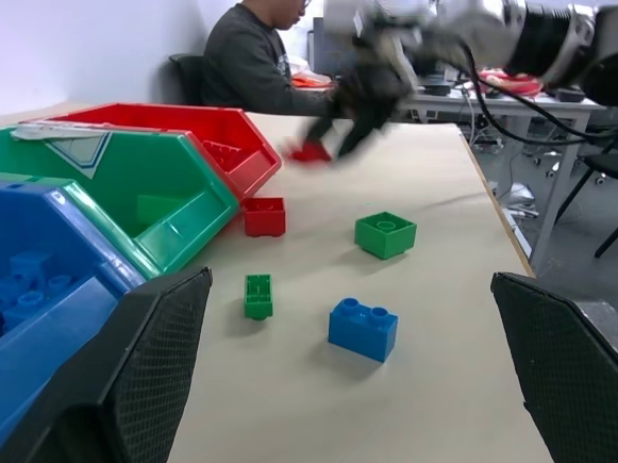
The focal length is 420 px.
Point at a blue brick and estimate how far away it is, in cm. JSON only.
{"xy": [360, 329], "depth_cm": 21.5}
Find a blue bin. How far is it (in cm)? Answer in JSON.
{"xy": [57, 279], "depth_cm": 18.6}
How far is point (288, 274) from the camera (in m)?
0.292
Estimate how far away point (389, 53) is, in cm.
31.4
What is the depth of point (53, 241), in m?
0.194
